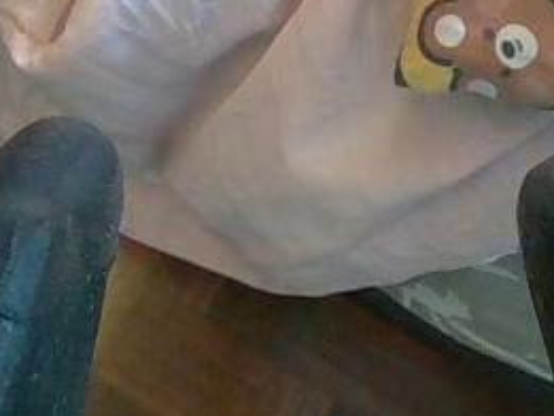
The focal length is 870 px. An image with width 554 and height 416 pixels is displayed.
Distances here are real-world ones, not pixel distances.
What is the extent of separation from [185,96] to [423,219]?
3.72 inches

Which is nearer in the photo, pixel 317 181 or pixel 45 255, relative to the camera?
pixel 45 255

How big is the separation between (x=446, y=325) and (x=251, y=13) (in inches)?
8.92

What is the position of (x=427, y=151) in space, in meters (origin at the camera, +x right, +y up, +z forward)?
(0.048, 0.019, 0.279)

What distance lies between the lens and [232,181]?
12.27 inches

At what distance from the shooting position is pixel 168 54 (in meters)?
0.28

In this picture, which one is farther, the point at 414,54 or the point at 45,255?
the point at 414,54

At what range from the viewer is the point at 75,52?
270mm

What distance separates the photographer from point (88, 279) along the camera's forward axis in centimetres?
8.4

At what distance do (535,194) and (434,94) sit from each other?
17.0cm

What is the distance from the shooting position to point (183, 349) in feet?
2.18

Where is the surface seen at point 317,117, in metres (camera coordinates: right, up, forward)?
(0.013, 0.030, 0.280)

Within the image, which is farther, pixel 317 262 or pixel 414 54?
pixel 317 262

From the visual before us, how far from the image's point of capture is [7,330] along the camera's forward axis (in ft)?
0.21

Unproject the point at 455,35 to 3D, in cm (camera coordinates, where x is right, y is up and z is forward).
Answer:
(4.9, 4.8, 23.4)

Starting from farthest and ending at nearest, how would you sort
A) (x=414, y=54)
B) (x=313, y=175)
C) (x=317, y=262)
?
(x=317, y=262) → (x=313, y=175) → (x=414, y=54)

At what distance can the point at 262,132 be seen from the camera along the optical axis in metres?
0.29

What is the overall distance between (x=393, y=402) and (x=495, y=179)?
41.2cm

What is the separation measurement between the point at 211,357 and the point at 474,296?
1.043ft

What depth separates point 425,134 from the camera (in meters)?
0.28

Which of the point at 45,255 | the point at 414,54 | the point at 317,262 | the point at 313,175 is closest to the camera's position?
the point at 45,255

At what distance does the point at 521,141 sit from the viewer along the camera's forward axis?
27.2 cm

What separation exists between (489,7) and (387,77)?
4.7 cm
